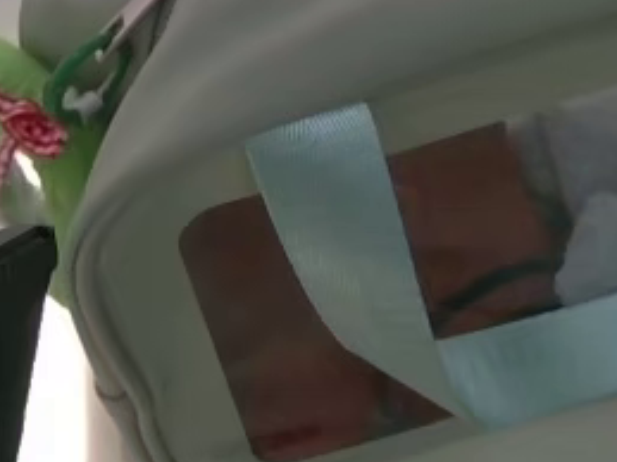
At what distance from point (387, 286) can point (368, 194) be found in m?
0.023

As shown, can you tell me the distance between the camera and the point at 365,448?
0.271 meters

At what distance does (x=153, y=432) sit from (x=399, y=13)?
0.120 metres

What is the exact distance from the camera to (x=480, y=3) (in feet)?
0.584

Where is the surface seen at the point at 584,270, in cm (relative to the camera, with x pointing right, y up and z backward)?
(7.5, -1.0, -25.9)

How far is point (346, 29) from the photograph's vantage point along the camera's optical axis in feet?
0.582

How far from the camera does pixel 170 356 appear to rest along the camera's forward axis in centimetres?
21.7

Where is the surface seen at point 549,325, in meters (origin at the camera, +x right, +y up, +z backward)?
(0.065, -0.025, -0.257)

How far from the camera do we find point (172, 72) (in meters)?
0.182

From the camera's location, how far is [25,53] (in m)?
0.220

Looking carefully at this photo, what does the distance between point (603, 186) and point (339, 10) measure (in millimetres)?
113

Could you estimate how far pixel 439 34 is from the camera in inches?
6.95

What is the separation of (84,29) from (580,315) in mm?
150

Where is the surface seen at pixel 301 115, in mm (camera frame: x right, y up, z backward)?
(-1, 21, -174)

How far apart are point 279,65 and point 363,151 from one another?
0.022 metres

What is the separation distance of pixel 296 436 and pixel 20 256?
17.4 centimetres

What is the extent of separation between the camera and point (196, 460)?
251 mm

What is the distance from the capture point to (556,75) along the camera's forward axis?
18.5 cm
